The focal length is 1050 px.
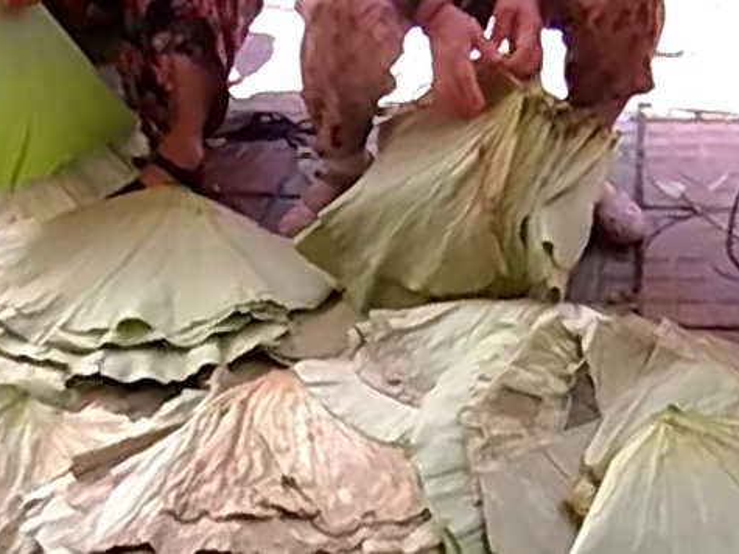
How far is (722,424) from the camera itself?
1.130m

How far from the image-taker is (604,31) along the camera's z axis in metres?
1.469

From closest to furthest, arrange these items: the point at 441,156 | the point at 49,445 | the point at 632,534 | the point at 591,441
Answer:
the point at 632,534
the point at 591,441
the point at 49,445
the point at 441,156

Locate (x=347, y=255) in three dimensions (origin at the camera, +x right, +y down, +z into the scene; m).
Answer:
(-0.030, -0.029, 1.463)

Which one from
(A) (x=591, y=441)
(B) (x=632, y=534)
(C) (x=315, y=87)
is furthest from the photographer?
(C) (x=315, y=87)

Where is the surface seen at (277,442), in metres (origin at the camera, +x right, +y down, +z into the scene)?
(-0.100, 0.181, 1.151)

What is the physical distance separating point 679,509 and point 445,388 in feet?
0.955

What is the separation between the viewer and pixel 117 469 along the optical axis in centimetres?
115.9

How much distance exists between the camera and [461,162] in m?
1.389

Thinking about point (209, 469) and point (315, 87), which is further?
point (315, 87)

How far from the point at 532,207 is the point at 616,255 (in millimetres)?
311

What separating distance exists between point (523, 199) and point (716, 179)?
0.614 m

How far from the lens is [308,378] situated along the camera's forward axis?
1.252 m

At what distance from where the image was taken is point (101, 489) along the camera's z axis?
113.2 cm

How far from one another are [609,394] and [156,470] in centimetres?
49.6

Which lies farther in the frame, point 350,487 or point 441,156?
point 441,156

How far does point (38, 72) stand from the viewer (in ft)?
5.447

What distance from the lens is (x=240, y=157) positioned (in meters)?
1.984

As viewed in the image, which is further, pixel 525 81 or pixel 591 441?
pixel 525 81

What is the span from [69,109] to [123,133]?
0.655 feet

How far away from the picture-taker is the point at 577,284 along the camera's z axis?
1566mm

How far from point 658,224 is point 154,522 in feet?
3.170

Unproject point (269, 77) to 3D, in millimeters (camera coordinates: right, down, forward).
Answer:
(-227, -456, 2407)
